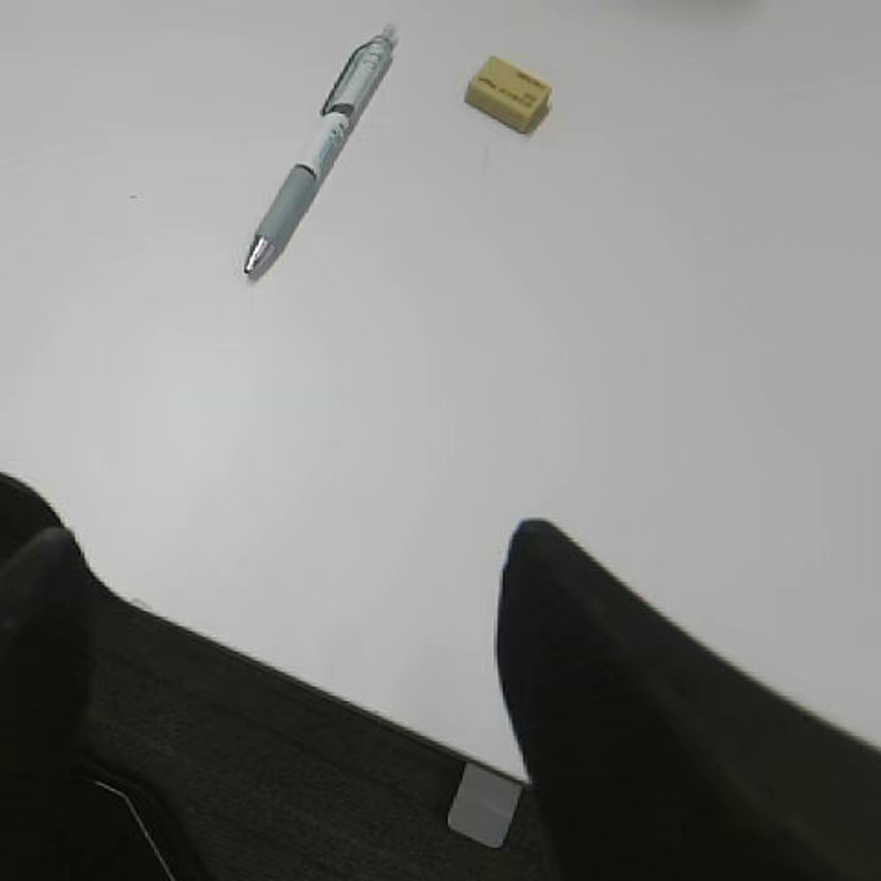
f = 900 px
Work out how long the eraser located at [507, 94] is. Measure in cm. About 4 centimetres
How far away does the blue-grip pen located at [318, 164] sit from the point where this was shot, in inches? About 15 inches
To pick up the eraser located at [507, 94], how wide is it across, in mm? About 24 millimetres
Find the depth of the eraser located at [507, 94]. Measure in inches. About 16 inches
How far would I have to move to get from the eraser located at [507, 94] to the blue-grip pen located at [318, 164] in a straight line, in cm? About 9 centimetres
